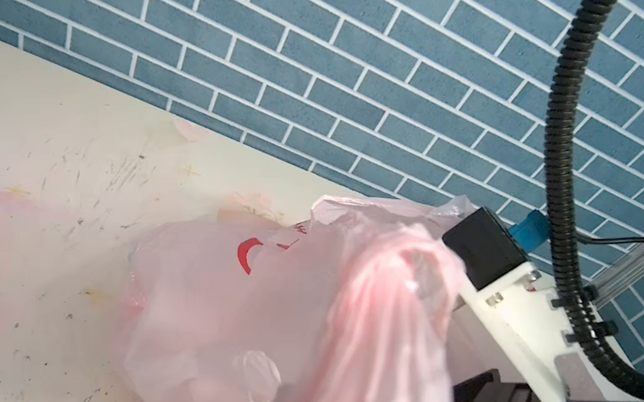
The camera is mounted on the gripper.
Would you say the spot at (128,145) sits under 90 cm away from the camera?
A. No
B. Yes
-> B
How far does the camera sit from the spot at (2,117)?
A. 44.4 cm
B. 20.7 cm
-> A
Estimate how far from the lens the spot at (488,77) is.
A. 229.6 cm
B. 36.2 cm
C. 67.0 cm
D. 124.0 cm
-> C
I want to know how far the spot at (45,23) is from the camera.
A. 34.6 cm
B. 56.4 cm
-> B
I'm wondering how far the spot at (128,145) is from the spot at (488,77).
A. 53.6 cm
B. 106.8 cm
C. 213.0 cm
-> A
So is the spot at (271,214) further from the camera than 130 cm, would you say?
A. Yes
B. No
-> B
